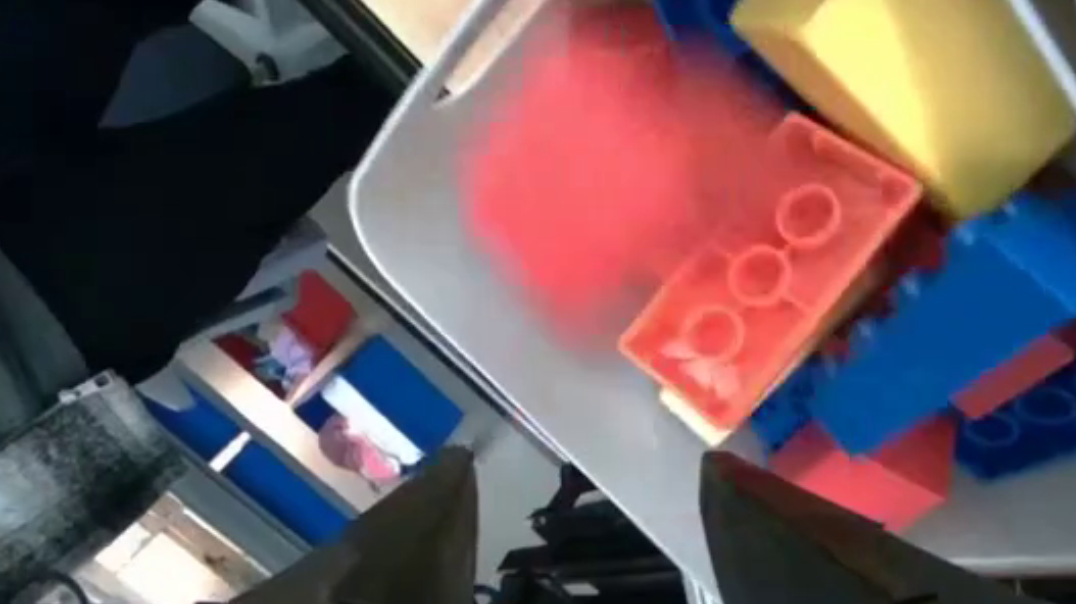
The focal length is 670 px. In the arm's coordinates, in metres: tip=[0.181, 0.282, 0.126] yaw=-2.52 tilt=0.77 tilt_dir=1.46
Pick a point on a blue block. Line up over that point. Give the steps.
Blue block: at (1046, 254)
Spot straight below the gripper: (765, 227)
Offset right in the picture ≈ 0.050 m
Offset up in the picture ≈ 0.016 m (as if seen from straight overhead; perspective puts the point's pixel below the landing spot)
Picture right, in the arm's axes = (cos(yaw), sin(yaw)) = (cos(-2.52), sin(-2.52)) = (-0.813, -0.582)
Picture up, in the arm's axes = (-sin(yaw), cos(yaw)) = (0.582, -0.813)
Move = offset right × picture right + offset up × picture up = 0.050 × (-0.813, -0.582) + 0.016 × (0.582, -0.813) = (-0.031, -0.042) m
New position = tip + move = (0.181, 0.282) + (-0.031, -0.042) = (0.150, 0.240) m
Length of the move = √((-0.031)² + (-0.042)²) = 0.052 m
Already lined up (within 0.02 m)? 0.052 ≥ 0.02, so no
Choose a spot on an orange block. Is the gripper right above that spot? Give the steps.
Orange block: at (729, 327)
Spot straight below the gripper: (765, 227)
Offset right in the picture ≈ 0.002 m
Offset up in the picture ≈ -0.020 m
Picture right, in the arm's axes = (cos(yaw), sin(yaw)) = (cos(-2.52), sin(-2.52)) = (-0.813, -0.582)
Picture up, in the arm's axes = (-sin(yaw), cos(yaw)) = (0.582, -0.813)
Move = offset right × picture right + offset up × picture up = 0.002 × (-0.813, -0.582) + (-0.020) × (0.582, -0.813) = (-0.013, 0.015) m
New position = tip + move = (0.181, 0.282) + (-0.013, 0.015) = (0.168, 0.297) m
Length of the move = √((-0.013)² + 0.015²) = 0.01985 m
Lined up (within 0.02 m)? 0.01985 < 0.02, so yes
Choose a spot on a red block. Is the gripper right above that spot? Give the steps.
Red block: at (1050, 356)
Spot straight below the gripper: (765, 227)
Offset right in the picture ≈ 0.065 m
Offset up in the picture ≈ -0.014 m
Picture right, in the arm's axes = (cos(yaw), sin(yaw)) = (cos(-2.52), sin(-2.52)) = (-0.813, -0.582)
Picture up, in the arm's axes = (-sin(yaw), cos(yaw)) = (0.582, -0.813)
Move = offset right × picture right + offset up × picture up = 0.065 × (-0.813, -0.582) + (-0.014) × (0.582, -0.813) = (-0.061, -0.026) m
New position = tip + move = (0.181, 0.282) + (-0.061, -0.026) = (0.120, 0.256) m
Length of the move = √((-0.061)² + (-0.026)²) = 0.066 m
Lined up (within 0.02 m)? 0.066 ≥ 0.02, so no
